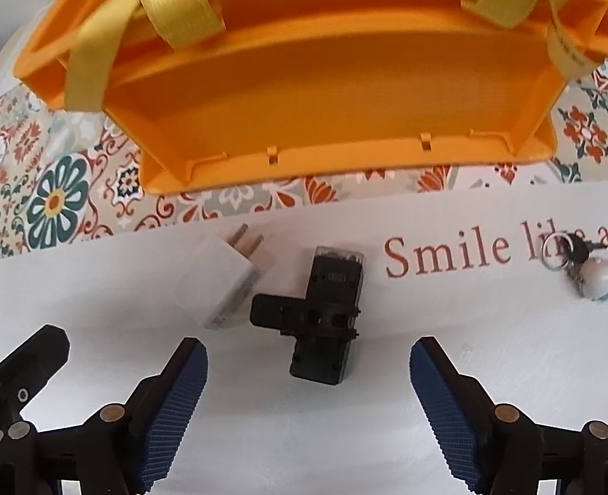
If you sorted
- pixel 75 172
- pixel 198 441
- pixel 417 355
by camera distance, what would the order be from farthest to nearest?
pixel 75 172
pixel 198 441
pixel 417 355

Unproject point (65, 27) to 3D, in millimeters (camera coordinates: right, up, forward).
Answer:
(-125, 115, 124)

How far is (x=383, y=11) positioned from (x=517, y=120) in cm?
12.2

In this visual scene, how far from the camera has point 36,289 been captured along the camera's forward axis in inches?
9.49

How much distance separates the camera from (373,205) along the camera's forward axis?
213 mm

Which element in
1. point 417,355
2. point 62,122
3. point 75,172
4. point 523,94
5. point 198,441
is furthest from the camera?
point 62,122

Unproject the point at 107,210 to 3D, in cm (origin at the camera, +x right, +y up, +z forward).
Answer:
(-15.7, 3.0, 24.8)

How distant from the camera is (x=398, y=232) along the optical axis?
206 millimetres

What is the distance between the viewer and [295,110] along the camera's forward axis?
0.585 ft

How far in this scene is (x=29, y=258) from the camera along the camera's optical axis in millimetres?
252

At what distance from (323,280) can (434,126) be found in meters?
0.11

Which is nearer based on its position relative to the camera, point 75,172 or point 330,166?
point 330,166

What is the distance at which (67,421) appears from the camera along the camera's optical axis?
0.664 feet

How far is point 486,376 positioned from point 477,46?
174 mm

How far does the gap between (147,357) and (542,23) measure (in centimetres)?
28.1

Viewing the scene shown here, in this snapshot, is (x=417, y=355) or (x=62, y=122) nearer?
(x=417, y=355)

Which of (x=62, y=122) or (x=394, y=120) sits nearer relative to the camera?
(x=394, y=120)

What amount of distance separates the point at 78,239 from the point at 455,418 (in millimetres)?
286

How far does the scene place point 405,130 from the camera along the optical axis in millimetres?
196

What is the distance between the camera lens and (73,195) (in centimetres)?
26.1

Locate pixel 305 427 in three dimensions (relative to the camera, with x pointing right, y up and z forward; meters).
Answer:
(0.001, -0.102, 0.182)

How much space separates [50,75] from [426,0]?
16.0 cm

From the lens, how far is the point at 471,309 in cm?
18.6
